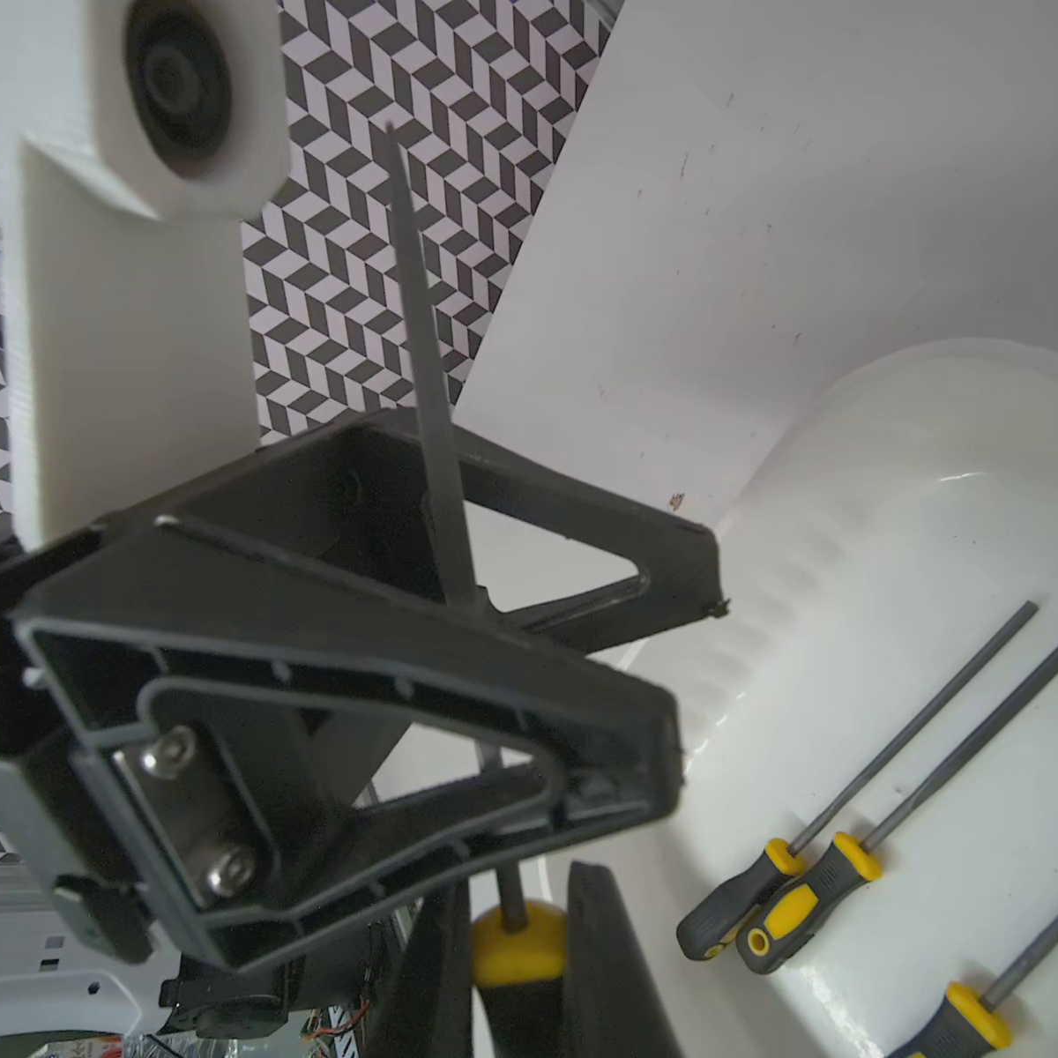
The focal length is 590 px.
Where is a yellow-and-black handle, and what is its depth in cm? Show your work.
Location: (736, 897)
Edge pixels: (683, 952), (789, 851)
Size in pixels = √((789 − 683)² + (952 − 851)²) = 146 px
Physical size ≈ 5.8 cm
Distance from the camera = focal length × physical size ÷ size in pixels = 590 × 5.8 ÷ 146 = 23.4 cm
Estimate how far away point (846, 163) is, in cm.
29.1
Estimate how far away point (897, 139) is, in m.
0.27
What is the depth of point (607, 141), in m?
0.47
